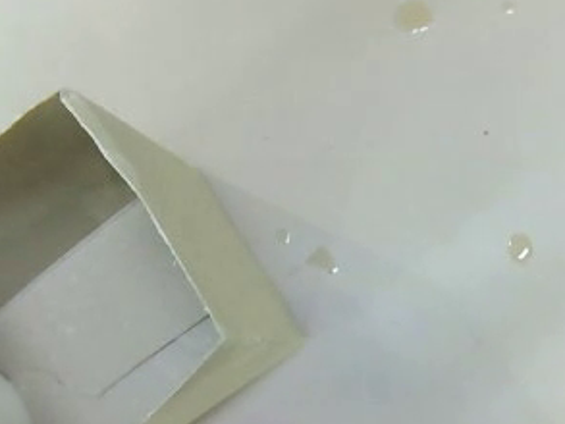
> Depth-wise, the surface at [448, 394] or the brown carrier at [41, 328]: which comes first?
The surface at [448, 394]
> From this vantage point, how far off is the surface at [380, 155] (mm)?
About 249 mm
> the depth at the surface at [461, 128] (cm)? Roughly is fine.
About 24 cm
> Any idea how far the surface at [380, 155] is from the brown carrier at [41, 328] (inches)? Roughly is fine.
About 6 in
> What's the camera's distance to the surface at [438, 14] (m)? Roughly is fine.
About 0.25 m
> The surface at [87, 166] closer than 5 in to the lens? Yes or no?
No
